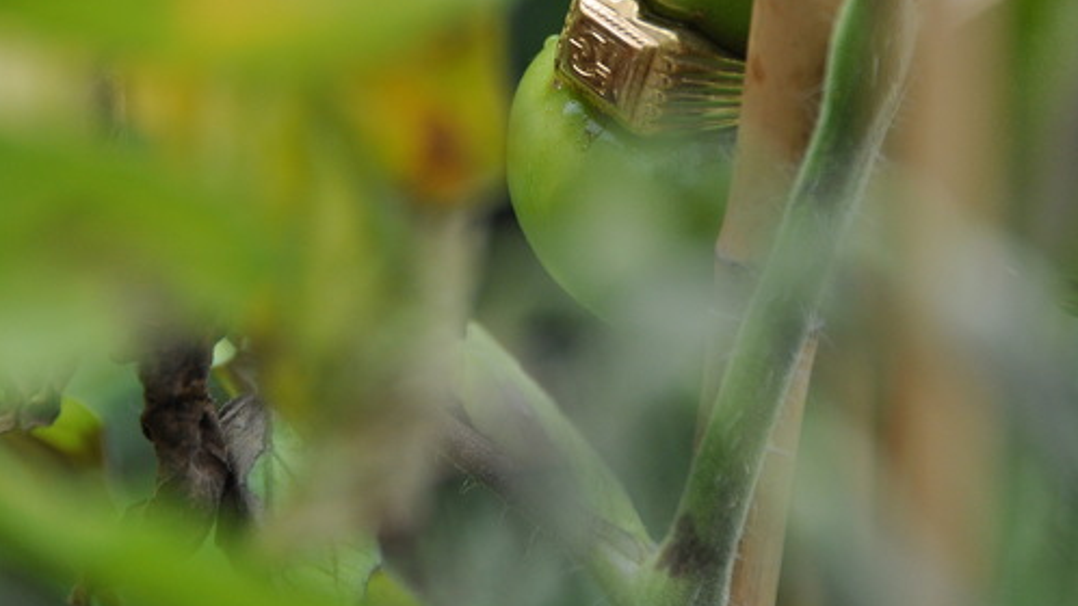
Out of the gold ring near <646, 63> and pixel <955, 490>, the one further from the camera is the gold ring near <646, 63>.
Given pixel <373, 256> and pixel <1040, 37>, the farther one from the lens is pixel <1040, 37>.
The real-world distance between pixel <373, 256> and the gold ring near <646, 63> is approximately 133 millimetres.
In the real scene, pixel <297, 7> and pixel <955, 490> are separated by 75 millimetres, point to point.
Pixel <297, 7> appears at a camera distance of 167 millimetres.
